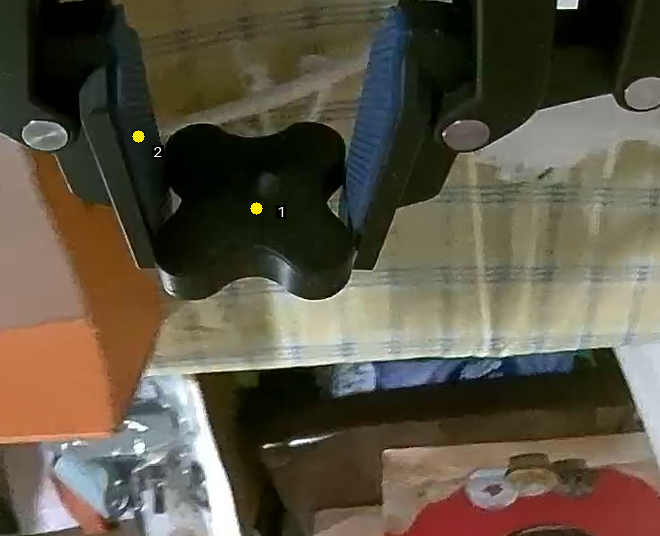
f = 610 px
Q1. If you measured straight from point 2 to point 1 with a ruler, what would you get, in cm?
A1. 2.8 centimetres

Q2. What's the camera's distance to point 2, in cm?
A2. 8.9 centimetres

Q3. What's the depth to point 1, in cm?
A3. 11.1 centimetres

